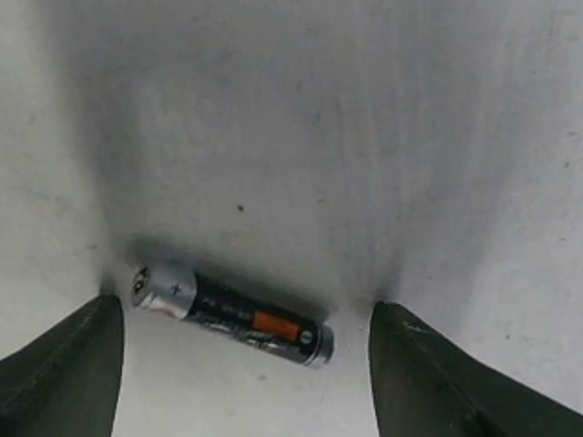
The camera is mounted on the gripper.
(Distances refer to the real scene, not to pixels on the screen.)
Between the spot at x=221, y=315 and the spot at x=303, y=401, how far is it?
Roughly 0.050 meters
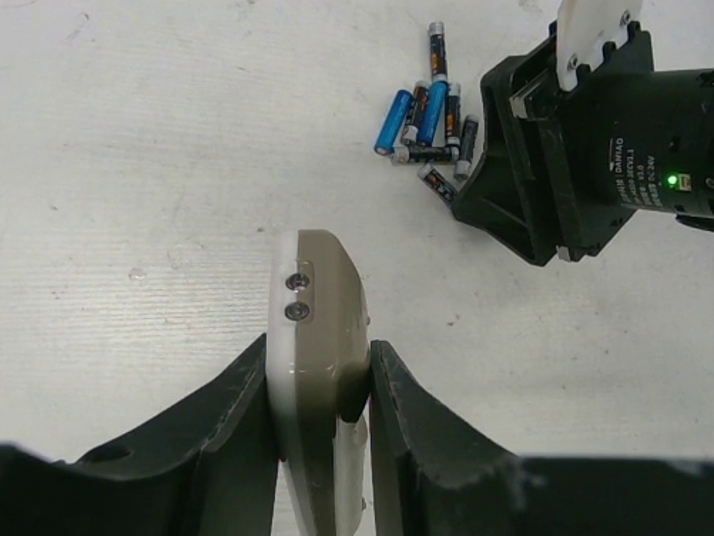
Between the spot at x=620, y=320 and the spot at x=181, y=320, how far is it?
Roughly 0.275 meters
